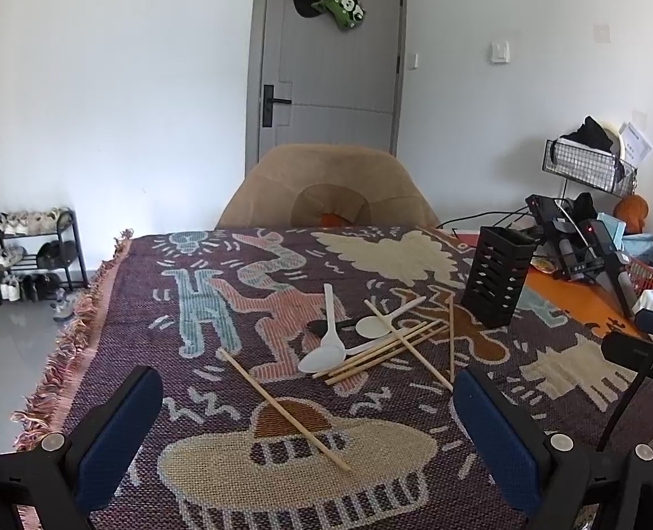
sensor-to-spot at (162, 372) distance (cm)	31.7
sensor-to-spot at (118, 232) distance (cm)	174.9
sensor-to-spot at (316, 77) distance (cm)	171.2
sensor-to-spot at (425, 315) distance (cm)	46.3
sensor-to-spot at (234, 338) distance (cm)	38.3
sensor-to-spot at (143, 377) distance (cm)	9.2
